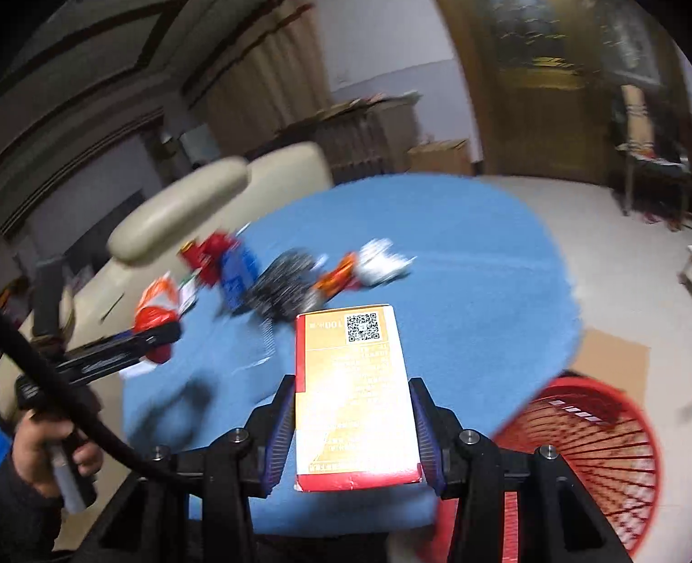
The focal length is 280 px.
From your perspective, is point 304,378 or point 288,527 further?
point 288,527

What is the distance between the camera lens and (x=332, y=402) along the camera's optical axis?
101mm

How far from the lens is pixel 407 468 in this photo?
8.1 centimetres

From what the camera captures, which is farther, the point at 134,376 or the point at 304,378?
the point at 134,376

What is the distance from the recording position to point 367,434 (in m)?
0.09

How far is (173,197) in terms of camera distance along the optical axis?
69.9cm

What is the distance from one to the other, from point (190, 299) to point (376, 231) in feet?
1.35

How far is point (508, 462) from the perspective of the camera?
0.198 feet

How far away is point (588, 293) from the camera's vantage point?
909mm

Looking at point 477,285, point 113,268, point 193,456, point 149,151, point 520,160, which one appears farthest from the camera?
point 149,151

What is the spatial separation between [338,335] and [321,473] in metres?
0.06

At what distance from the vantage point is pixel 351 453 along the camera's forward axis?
0.09m

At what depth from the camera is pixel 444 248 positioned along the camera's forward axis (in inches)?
15.76

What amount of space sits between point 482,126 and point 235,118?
3270mm

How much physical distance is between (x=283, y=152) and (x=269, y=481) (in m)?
1.15

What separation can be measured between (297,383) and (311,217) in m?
0.64

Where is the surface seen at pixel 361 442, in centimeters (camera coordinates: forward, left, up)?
(8.9, -0.6, -5.8)

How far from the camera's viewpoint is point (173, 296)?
52.8 cm

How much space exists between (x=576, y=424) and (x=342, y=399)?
0.32 m

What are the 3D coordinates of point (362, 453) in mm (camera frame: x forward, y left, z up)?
(86, -6, -60)

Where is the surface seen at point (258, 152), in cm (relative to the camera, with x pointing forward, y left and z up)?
(351.4, 121.4, 182.5)

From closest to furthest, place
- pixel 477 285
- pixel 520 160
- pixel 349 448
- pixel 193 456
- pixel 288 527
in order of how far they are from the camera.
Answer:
pixel 193 456 < pixel 349 448 < pixel 288 527 < pixel 477 285 < pixel 520 160

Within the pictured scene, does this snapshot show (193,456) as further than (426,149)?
No
